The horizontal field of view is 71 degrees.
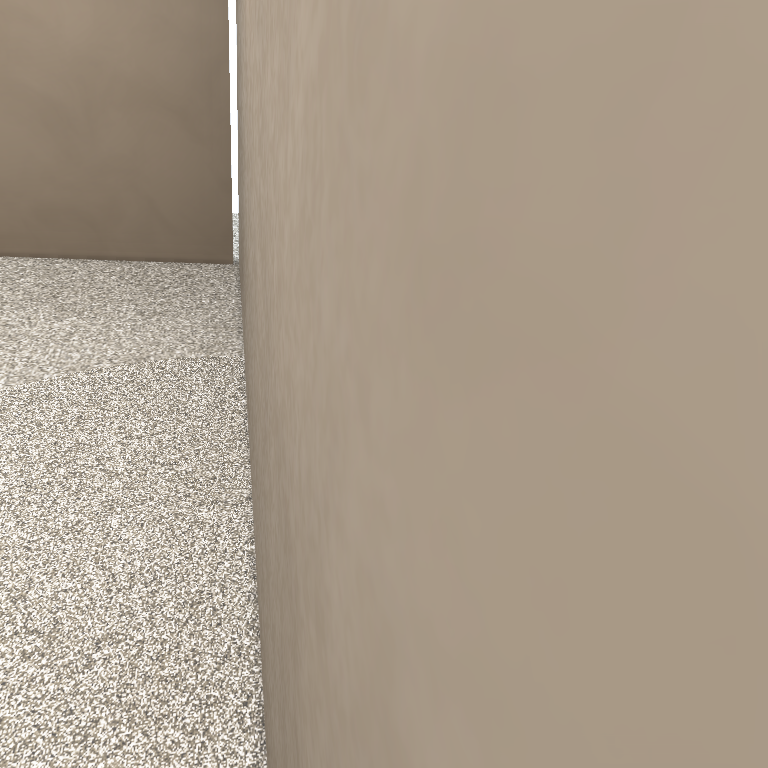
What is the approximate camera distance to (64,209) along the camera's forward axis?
341.6 centimetres

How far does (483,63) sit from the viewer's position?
0.548ft

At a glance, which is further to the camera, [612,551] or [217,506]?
[217,506]

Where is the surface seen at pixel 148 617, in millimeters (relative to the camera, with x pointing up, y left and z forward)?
(-851, 858, 1956)

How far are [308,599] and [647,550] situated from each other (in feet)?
1.842

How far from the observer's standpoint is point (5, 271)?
3404mm

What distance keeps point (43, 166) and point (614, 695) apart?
399.8cm

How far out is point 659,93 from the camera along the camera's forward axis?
0.328 ft

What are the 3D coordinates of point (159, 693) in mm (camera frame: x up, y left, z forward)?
(-1026, 744, 1779)

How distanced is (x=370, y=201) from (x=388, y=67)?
0.066 m

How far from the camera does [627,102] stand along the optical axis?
0.354ft

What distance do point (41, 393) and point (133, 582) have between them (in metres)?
1.219

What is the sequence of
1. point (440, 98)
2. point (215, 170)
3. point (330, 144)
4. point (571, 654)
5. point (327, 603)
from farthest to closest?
1. point (215, 170)
2. point (327, 603)
3. point (330, 144)
4. point (440, 98)
5. point (571, 654)

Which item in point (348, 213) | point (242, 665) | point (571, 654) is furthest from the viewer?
point (242, 665)

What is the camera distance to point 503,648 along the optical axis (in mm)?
164

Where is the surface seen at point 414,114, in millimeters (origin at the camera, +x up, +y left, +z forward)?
(115, -13, 229)

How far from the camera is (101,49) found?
114.93 inches

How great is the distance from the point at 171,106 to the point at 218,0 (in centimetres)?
62.6

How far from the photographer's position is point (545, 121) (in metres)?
0.135

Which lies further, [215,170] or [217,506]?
[215,170]

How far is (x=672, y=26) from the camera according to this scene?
97 mm

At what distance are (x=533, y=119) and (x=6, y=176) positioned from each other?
4.022 m
